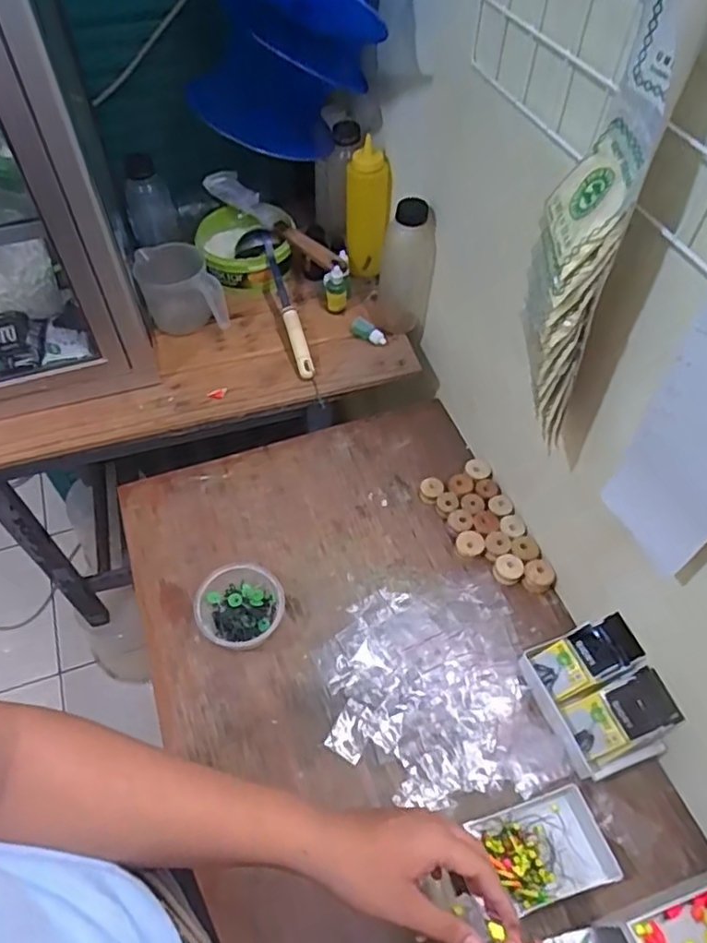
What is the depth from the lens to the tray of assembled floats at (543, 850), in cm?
60.6
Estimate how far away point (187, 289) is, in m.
0.890
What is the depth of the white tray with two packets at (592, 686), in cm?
65.8
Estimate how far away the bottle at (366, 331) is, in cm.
92.6
